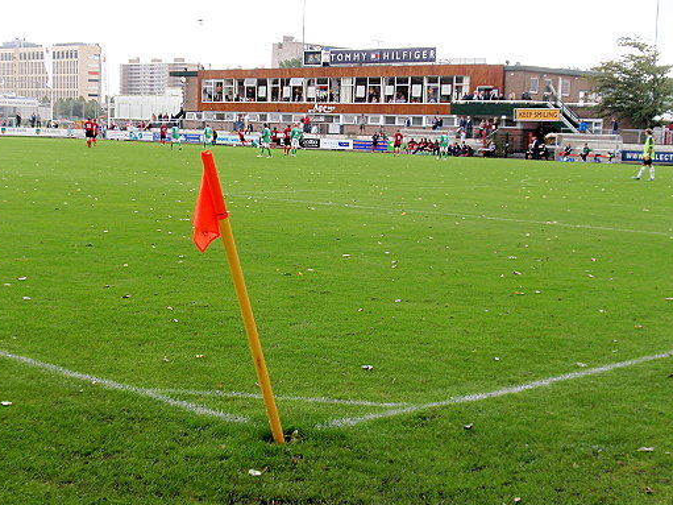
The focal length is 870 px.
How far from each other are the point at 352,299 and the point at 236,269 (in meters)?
4.86

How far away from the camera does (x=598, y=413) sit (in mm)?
6395

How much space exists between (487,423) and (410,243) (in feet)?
29.9

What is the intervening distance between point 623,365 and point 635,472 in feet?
7.84

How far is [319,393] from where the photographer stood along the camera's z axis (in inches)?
262

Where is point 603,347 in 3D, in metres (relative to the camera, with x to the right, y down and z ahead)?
(2.52, 0.89, 8.23)

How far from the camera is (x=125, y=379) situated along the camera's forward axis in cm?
687

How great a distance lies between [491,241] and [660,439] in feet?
32.0

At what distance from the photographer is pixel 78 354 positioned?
752 centimetres

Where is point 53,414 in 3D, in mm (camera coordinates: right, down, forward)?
(-1962, 1123, 6037)

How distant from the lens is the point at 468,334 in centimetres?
860

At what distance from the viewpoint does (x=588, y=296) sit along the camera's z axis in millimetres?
10643

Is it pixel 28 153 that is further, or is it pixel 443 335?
pixel 28 153

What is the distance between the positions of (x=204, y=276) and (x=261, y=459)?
6.17 meters

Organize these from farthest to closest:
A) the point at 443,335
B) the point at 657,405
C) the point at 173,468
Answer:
the point at 443,335
the point at 657,405
the point at 173,468

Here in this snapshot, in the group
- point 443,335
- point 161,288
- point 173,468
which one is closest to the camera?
point 173,468

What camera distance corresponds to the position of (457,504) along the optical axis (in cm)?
489

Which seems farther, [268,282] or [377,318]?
[268,282]

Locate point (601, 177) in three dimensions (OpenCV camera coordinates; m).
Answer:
(11.72, -3.32, 38.68)

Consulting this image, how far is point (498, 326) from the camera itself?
8966 mm

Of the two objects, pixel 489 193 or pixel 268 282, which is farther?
pixel 489 193

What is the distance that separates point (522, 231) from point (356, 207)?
17.0 feet

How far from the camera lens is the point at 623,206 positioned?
23.5 meters
